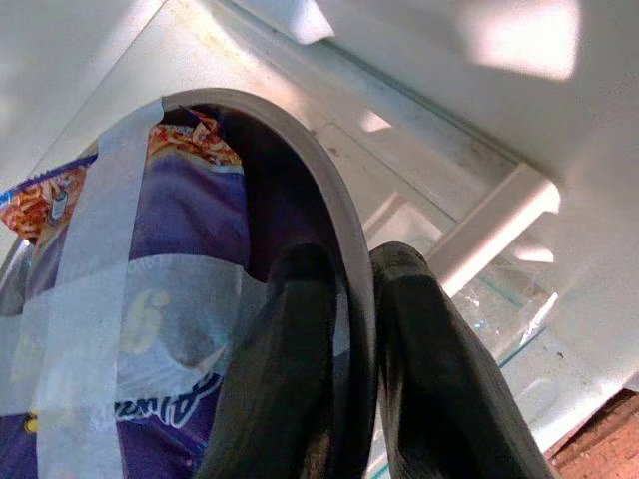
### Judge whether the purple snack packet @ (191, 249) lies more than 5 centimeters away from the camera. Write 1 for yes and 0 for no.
1

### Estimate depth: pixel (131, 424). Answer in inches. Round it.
4

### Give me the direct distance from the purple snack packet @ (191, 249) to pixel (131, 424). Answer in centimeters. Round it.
4

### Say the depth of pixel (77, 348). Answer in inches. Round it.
4

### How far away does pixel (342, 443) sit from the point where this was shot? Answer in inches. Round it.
3

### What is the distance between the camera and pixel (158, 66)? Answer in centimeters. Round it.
29

